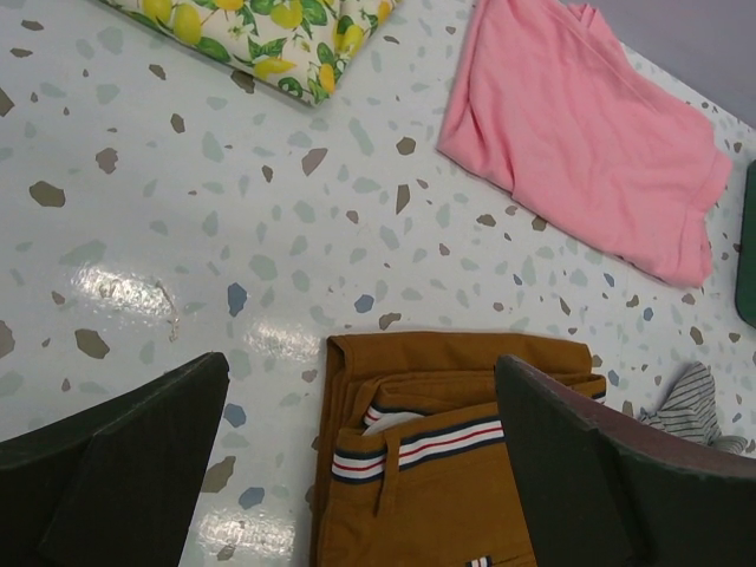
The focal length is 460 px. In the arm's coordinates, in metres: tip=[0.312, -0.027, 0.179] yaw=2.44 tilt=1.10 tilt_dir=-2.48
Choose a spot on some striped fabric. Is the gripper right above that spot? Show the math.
Striped fabric: pixel (352, 467)
Spot straight below the gripper: (275, 376)
Error right in the image ≈ 0.037 m
Error up in the image ≈ -0.052 m
Image right, in the arm's axes = (cos(yaw), sin(yaw)) = (cos(2.44), sin(2.44)) = (-0.764, 0.645)
Image up, in the arm's axes = (-sin(yaw), cos(yaw)) = (-0.645, -0.764)
Move = error right × image right + error up × image up = 0.037 × (-0.764, 0.645) + (-0.052) × (-0.645, -0.764) = (0.005, 0.064) m
Goal = tip + move = (0.312, -0.027) + (0.005, 0.064) = (0.317, 0.037) m
Length of the move = √(0.005² + 0.064²) = 0.064 m
Lined up (within 0.02 m)? 0.064 ≥ 0.02, so no
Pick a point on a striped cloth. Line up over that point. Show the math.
Striped cloth: pixel (686, 416)
Spot straight below the gripper: (275, 376)
Error right in the image ≈ 0.394 m
Error up in the image ≈ -0.037 m
Image right, in the arm's axes = (cos(yaw), sin(yaw)) = (cos(2.44), sin(2.44)) = (-0.764, 0.645)
Image up, in the arm's axes = (-sin(yaw), cos(yaw)) = (-0.645, -0.764)
Move = error right × image right + error up × image up = 0.394 × (-0.764, 0.645) + (-0.037) × (-0.645, -0.764) = (-0.277, 0.282) m
Goal = tip + move = (0.312, -0.027) + (-0.277, 0.282) = (0.035, 0.255) m
Length of the move = √((-0.277)² + 0.282²) = 0.395 m
Lined up before moving (within 0.02 m)? 0.395 ≥ 0.02, so no
